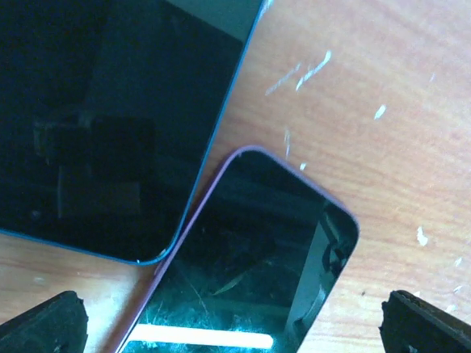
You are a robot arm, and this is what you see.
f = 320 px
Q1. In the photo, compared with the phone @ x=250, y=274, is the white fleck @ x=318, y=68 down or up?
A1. up

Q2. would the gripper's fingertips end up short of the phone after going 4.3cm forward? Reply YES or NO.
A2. NO

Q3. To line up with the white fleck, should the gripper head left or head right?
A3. right

